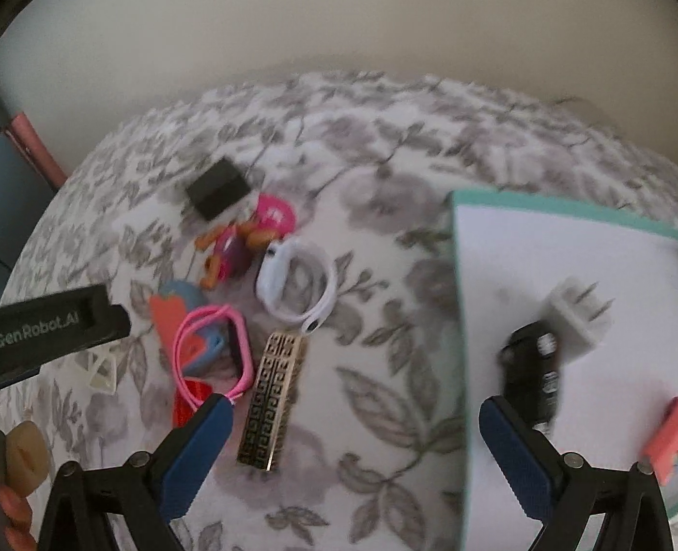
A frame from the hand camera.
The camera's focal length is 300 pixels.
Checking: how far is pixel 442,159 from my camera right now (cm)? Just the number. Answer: 24.3
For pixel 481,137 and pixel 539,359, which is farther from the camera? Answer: pixel 481,137
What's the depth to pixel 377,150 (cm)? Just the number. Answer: 25.9
